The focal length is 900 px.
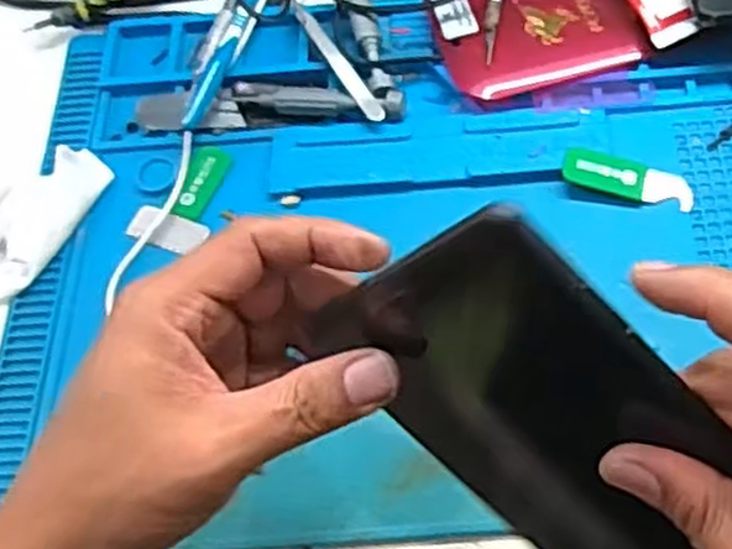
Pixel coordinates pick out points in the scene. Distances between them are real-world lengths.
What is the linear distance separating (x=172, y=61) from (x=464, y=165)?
198mm

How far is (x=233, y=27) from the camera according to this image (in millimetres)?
546

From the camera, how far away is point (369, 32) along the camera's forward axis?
533 mm

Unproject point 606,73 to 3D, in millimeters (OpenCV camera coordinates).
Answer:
(138, -116, 500)

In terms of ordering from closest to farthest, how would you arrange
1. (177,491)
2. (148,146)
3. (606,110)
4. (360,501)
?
(177,491)
(360,501)
(606,110)
(148,146)

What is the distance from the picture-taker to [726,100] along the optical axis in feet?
1.596

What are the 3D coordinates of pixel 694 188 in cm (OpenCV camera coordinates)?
(17.8, -4.6, 46.9)

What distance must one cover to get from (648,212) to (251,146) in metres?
0.226

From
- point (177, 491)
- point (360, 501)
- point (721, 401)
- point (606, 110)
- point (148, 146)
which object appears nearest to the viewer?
point (721, 401)

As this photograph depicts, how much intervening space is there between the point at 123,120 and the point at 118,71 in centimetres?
3.3

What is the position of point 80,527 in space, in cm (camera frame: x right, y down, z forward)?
(-9.0, 8.0, 30.9)

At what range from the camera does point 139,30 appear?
58.0 cm

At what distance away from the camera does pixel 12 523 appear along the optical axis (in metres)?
0.322

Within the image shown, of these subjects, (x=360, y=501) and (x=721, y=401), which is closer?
(x=721, y=401)

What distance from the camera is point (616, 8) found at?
51.6cm

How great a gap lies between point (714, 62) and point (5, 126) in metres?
0.420

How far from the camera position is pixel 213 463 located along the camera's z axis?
0.304 meters

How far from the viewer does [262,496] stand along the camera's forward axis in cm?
43.9

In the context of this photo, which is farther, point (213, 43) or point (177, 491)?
point (213, 43)

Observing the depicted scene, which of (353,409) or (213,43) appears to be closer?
(353,409)

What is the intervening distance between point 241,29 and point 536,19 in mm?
177

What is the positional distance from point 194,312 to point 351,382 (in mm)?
60

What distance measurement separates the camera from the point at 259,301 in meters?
0.355
